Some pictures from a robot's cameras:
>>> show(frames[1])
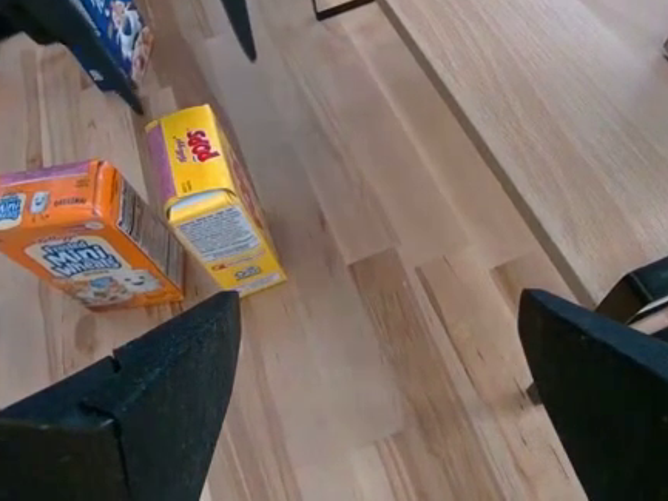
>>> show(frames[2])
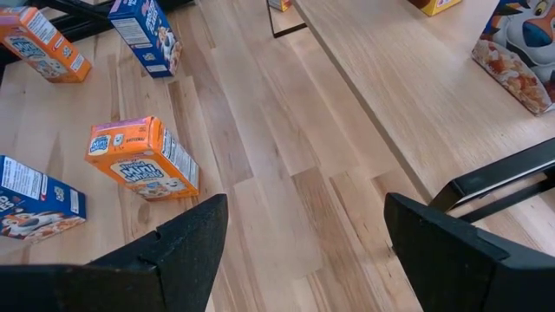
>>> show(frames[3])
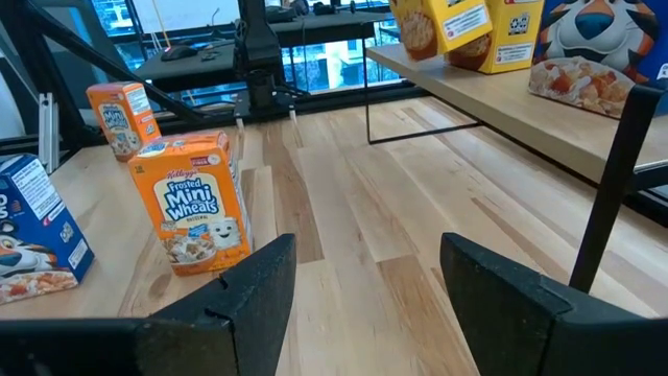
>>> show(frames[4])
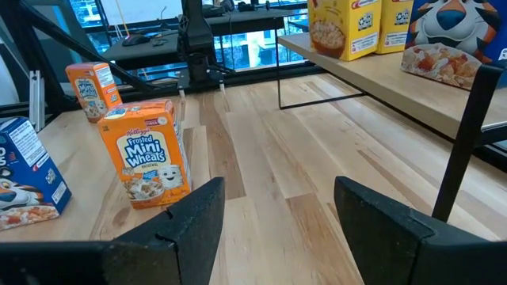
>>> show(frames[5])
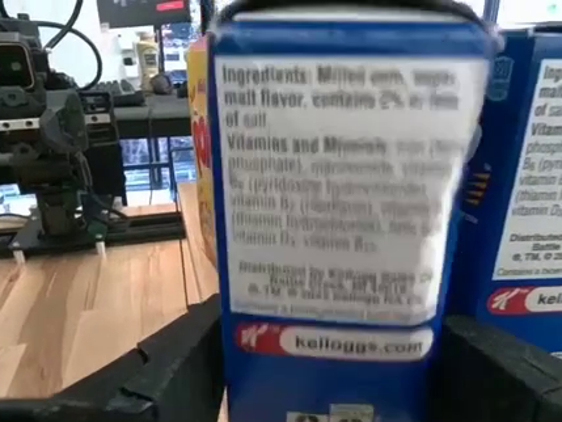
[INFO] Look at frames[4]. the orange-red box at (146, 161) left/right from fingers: left: 5.4 in
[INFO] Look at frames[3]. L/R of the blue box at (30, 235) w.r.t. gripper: left
